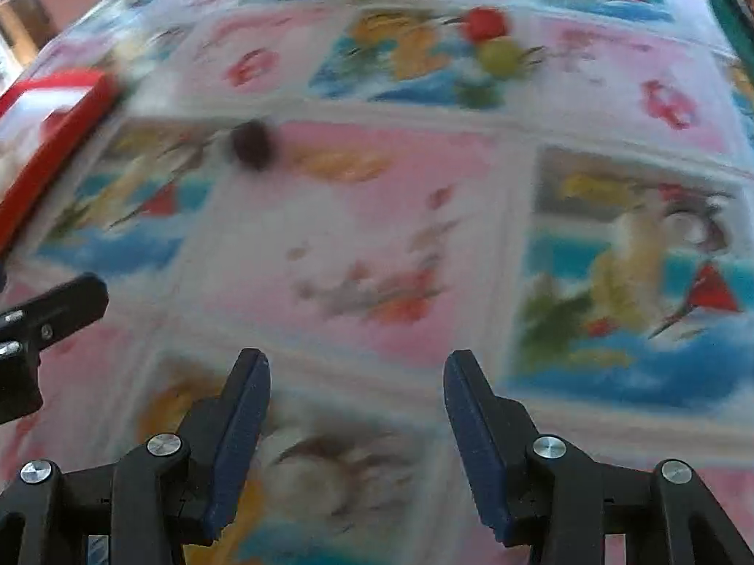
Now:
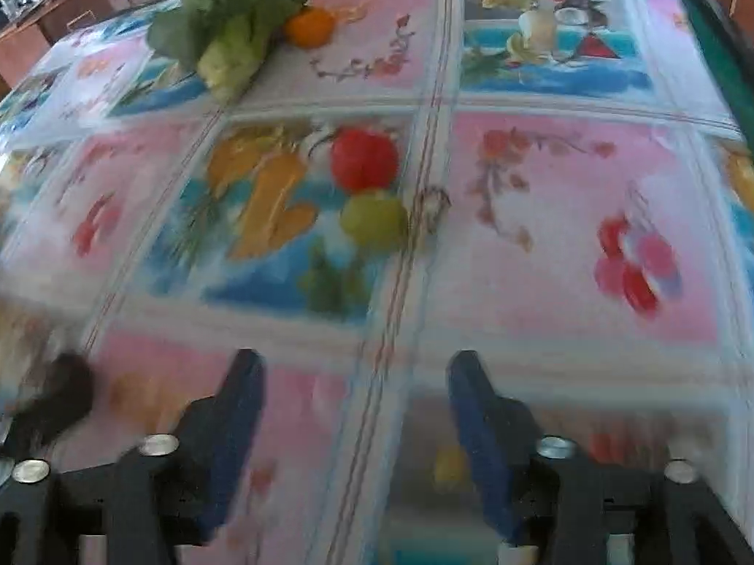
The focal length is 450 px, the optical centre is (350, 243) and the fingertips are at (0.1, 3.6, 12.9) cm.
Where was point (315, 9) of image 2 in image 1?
out of view
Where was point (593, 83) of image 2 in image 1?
[633, 13]
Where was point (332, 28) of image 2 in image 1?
out of view
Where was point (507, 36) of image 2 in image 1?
out of view
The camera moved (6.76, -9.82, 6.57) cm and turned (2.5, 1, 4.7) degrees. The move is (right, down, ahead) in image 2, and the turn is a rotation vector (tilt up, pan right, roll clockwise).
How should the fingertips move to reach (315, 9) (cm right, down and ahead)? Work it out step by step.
In image 1: out of view, so can't triangulate
Depth ≈ 29.0 cm
Right of the camera ≈ -2.5 cm
Down from the camera ≈ -16.8 cm
From the fingertips = (right, down, depth) − fingertips = (-2.5, -16.8, 29.0) − (0.1, 3.6, 12.9) = (-2.6, -20.4, 16.1) cm
Between the fingers? no
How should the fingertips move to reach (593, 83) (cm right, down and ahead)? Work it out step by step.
In image 1: (633, 13)
Lens distortion: too large to triangulate
Depth ≈ 22.3 cm
Right of the camera ≈ 14.1 cm
Down from the camera ≈ -9.3 cm
From the fingertips = (right, down, depth) − fingertips = (14.1, -9.3, 22.3) − (0.1, 3.6, 12.9) = (14.0, -12.9, 9.4) cm
Between the fingers? no
